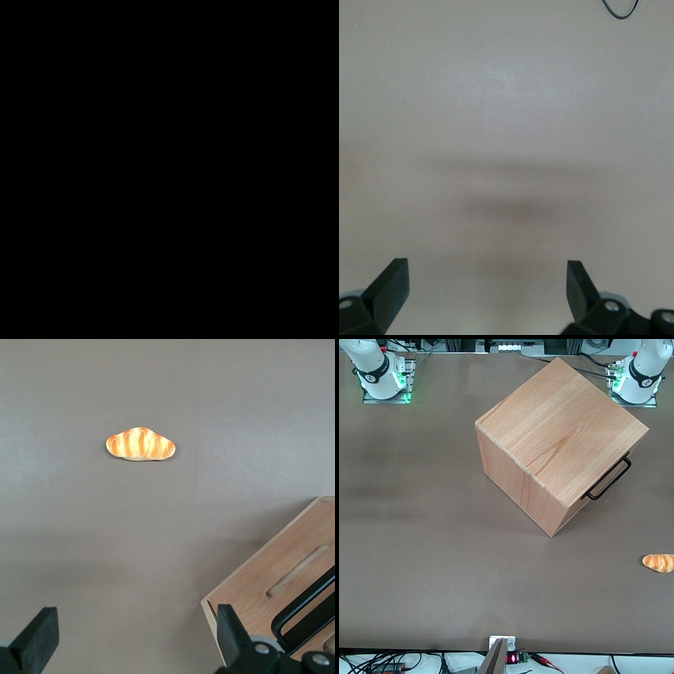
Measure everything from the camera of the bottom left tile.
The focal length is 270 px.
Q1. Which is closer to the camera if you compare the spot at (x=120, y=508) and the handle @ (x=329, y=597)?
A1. handle @ (x=329, y=597)

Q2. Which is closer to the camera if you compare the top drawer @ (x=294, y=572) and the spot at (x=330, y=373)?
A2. top drawer @ (x=294, y=572)

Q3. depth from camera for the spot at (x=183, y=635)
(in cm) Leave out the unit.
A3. 57.0

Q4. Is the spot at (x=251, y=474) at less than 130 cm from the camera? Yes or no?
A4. Yes

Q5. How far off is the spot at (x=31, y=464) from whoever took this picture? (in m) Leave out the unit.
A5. 0.540

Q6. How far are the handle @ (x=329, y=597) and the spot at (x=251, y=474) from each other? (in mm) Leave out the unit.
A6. 294

